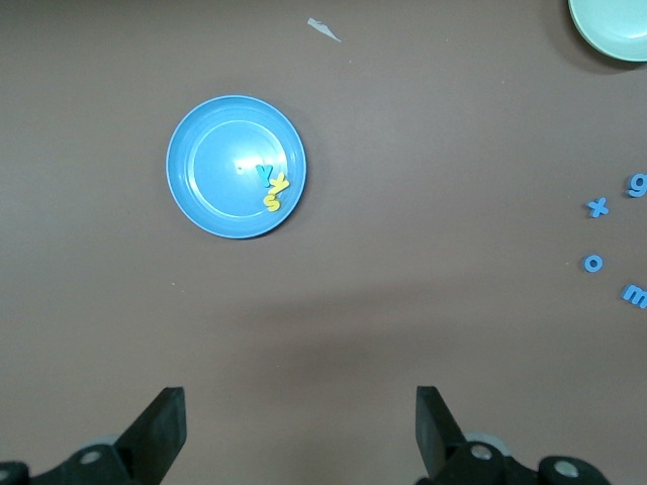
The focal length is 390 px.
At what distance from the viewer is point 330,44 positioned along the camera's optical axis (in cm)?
54.8

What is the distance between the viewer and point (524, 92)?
545 mm

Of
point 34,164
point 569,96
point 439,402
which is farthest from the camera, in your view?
point 34,164

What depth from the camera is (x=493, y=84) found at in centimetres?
54.6

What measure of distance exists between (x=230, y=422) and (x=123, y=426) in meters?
0.176

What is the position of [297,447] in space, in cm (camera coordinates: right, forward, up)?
(-4.6, 61.6, -31.7)

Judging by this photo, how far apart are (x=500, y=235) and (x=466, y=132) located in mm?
157

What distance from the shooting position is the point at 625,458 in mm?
597

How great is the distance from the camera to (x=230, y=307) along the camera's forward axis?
59.6 centimetres

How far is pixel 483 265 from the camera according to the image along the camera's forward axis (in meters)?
0.574

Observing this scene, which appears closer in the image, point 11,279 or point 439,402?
point 439,402

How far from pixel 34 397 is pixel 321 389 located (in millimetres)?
463

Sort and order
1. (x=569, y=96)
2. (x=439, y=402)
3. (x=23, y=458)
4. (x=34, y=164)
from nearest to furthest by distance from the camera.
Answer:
1. (x=439, y=402)
2. (x=569, y=96)
3. (x=34, y=164)
4. (x=23, y=458)

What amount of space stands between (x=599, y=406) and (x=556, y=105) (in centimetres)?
45.4

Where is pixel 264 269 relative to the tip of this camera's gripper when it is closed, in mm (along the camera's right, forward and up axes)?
(-83, 423, 29)

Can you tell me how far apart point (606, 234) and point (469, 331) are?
0.791ft

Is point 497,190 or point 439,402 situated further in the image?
point 497,190

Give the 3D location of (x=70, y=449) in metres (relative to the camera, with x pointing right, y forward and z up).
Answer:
(-0.418, 0.633, -0.329)

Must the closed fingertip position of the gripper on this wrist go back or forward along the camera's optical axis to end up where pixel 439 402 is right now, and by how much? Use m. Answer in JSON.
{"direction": "back", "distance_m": 0.031}

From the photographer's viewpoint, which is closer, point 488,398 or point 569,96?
point 569,96

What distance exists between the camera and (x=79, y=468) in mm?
98

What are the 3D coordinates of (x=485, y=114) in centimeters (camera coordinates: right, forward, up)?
(22.5, 55.1, 18.7)

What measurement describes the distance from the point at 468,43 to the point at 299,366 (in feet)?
1.730

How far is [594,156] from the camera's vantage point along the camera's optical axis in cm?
55.2

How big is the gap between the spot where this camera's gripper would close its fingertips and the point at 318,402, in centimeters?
47.8

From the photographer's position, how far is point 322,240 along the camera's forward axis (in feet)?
1.900

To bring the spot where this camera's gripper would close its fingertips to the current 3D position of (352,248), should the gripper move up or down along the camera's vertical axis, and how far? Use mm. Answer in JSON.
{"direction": "up", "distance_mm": 61}
